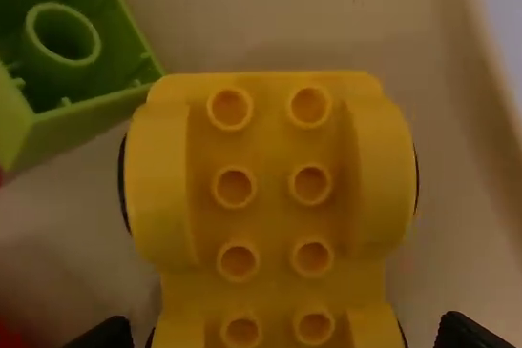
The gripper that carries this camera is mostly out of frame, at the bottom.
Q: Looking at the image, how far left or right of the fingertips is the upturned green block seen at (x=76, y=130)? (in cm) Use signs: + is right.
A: -4.7
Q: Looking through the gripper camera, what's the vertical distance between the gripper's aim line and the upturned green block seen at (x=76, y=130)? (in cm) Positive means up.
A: 5.0
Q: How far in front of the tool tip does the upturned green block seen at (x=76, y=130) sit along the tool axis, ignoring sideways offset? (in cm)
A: 1.2
